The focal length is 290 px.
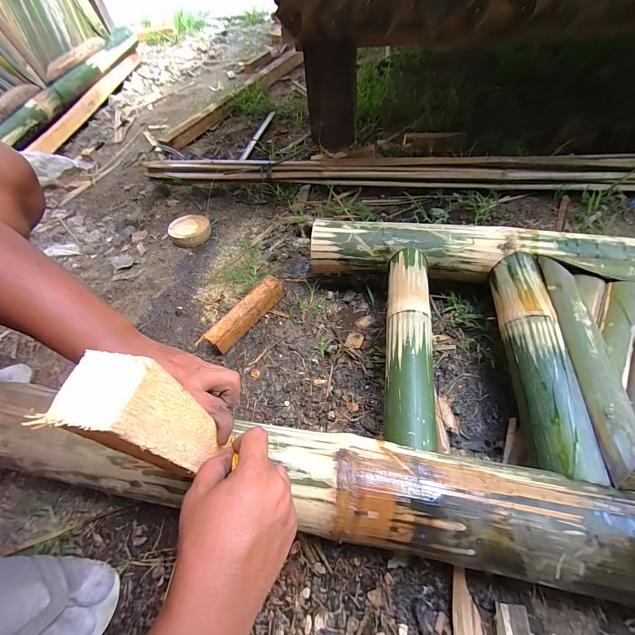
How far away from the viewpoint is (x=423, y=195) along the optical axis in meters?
0.81

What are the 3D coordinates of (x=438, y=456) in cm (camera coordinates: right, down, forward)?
(13.4, 15.3, 32.2)

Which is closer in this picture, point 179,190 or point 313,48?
point 313,48

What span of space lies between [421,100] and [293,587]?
1425 millimetres

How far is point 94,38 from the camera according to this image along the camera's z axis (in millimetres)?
1283

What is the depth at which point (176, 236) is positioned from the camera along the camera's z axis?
755 mm

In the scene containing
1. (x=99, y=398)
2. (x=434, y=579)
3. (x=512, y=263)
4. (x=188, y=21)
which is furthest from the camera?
(x=188, y=21)

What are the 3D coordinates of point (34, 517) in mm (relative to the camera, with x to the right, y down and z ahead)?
(-397, 281, 409)

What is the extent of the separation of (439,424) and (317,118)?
840 mm

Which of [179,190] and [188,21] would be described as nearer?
[179,190]

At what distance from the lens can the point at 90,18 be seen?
128.1 cm

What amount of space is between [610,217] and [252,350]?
2.900ft

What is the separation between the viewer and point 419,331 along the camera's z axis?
42.0cm

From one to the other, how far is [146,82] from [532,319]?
201.1 centimetres

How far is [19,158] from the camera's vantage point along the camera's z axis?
1.272 feet

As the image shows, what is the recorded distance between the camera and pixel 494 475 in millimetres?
299

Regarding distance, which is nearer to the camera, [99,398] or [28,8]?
[99,398]

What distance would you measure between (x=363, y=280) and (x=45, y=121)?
1456 mm

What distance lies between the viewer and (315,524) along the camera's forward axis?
29.3cm

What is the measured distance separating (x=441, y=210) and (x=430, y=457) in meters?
0.66

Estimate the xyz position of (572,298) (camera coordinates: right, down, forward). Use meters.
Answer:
(0.374, -0.028, 0.428)

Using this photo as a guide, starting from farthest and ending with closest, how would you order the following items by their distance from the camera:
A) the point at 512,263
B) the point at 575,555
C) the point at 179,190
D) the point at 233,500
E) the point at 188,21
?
the point at 188,21
the point at 179,190
the point at 512,263
the point at 575,555
the point at 233,500

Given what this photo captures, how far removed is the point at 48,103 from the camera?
1.15m
